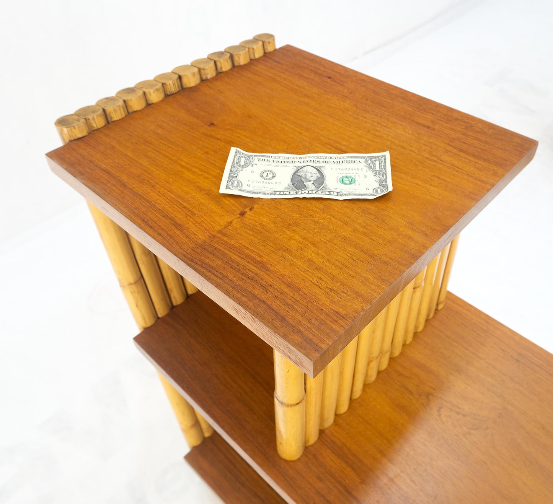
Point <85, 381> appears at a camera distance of 108.1 cm.
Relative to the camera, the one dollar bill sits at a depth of 73.4 cm.
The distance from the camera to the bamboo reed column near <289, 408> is 69.3 cm.
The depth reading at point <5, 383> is 108.3 cm.
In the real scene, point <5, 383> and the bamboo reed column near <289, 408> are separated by 55.1 cm, point to point.
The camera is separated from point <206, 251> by 66.5 cm.
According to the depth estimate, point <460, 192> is 71.4 cm from the camera.
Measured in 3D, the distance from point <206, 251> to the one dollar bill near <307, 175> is 13.3 cm.
